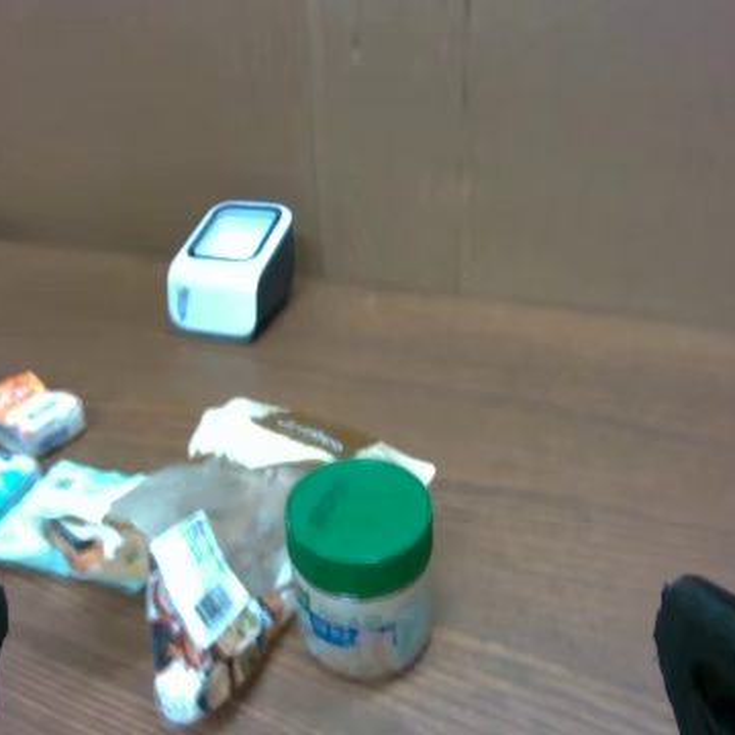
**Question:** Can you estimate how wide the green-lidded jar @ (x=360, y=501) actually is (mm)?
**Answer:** 57 millimeters

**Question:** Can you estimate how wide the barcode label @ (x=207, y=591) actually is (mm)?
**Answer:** 31 millimeters

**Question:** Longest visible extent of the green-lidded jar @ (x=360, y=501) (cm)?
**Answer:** 10.0 centimeters

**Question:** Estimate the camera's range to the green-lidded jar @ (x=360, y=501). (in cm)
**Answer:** 29.5 centimeters

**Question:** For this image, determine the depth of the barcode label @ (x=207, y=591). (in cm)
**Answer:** 30.0 centimeters

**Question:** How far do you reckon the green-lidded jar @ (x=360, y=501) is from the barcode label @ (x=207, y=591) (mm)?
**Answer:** 81 millimeters

